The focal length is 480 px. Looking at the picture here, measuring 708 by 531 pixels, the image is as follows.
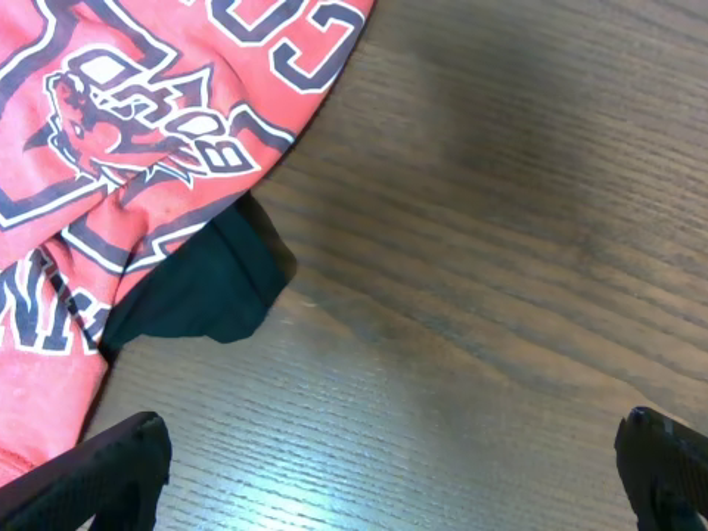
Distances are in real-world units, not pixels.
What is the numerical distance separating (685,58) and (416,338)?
0.200 m

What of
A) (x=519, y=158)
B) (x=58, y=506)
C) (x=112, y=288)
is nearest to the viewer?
(x=58, y=506)

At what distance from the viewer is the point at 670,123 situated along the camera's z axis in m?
0.227

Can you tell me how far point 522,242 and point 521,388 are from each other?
0.068 m

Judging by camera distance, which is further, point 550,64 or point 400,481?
point 550,64

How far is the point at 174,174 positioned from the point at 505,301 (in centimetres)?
15.7

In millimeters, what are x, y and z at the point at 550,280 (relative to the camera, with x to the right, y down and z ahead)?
(93, 7, 219)

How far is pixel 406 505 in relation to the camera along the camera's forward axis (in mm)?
209

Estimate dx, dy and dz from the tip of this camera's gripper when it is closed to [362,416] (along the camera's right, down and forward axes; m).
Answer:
(-0.003, 0.034, 0.120)

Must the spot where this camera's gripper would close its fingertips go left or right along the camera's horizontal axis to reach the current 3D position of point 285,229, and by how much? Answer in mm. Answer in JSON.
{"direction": "left", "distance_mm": 39}

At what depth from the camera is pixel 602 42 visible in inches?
9.24

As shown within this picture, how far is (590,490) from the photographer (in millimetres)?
205

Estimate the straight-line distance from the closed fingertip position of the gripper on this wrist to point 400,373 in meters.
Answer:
0.124

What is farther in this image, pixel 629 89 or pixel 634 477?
pixel 629 89

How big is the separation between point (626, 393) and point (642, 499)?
0.148 m

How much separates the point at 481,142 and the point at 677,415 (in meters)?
0.158

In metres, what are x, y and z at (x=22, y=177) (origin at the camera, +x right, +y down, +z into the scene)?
(-0.134, -0.036, 0.205)

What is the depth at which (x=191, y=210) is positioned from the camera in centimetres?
20.9

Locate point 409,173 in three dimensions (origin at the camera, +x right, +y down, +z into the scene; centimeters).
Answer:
(2.7, -4.4, 23.0)

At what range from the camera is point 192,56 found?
219mm

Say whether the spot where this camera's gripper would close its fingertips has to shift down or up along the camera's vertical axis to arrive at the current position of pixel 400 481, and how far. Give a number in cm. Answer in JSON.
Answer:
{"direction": "down", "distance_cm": 6.2}

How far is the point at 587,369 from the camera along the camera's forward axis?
0.697ft

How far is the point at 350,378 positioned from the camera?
0.218 m

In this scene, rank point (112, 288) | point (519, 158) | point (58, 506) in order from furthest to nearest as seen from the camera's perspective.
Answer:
1. point (519, 158)
2. point (112, 288)
3. point (58, 506)

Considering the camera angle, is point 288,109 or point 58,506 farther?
point 288,109

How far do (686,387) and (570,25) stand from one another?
0.188 metres

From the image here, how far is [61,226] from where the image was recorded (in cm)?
20.3
